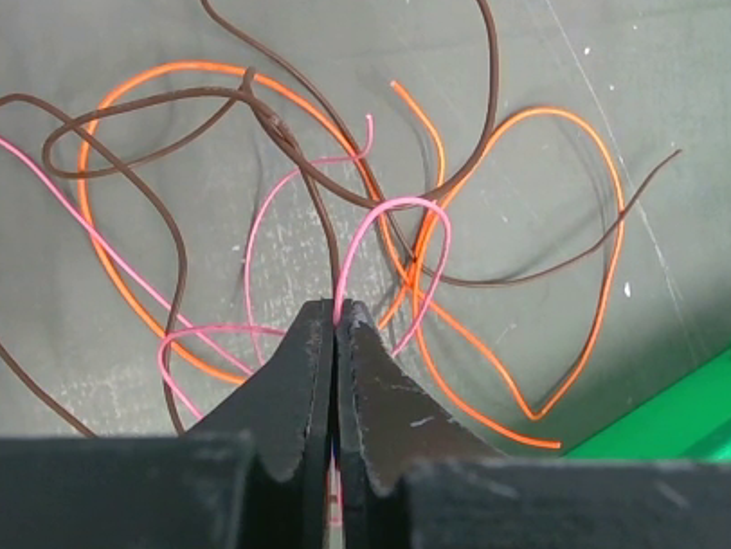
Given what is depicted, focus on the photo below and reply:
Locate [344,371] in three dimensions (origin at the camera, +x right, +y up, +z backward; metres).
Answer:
(-0.003, -0.014, -0.104)

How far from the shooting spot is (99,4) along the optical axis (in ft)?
0.649

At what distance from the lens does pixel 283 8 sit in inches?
8.85

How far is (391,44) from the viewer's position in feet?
0.805

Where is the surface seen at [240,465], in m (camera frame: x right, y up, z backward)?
(-0.007, -0.011, -0.039)

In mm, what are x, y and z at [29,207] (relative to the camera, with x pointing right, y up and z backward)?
(-97, 19, -197)

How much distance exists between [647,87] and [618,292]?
91mm

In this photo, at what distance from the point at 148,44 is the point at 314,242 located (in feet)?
0.275

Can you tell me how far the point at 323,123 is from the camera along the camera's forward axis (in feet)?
0.778

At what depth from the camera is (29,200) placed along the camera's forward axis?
0.197 metres

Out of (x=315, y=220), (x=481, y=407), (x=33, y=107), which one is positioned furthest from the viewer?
(x=481, y=407)

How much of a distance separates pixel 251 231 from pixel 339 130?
47 mm

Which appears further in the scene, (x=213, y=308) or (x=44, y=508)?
(x=213, y=308)

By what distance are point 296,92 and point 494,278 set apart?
10.9cm

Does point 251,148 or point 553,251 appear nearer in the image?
point 251,148

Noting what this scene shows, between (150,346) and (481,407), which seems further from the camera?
(481,407)

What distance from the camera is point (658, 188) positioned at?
32.0cm

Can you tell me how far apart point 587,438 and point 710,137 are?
151 millimetres

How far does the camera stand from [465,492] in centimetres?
3.3

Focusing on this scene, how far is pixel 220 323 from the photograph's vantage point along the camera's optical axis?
9.07 inches

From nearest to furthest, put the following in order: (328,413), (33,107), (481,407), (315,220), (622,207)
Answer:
(328,413) → (33,107) → (315,220) → (481,407) → (622,207)

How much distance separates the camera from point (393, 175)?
0.253 meters

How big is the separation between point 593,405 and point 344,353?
0.235 m
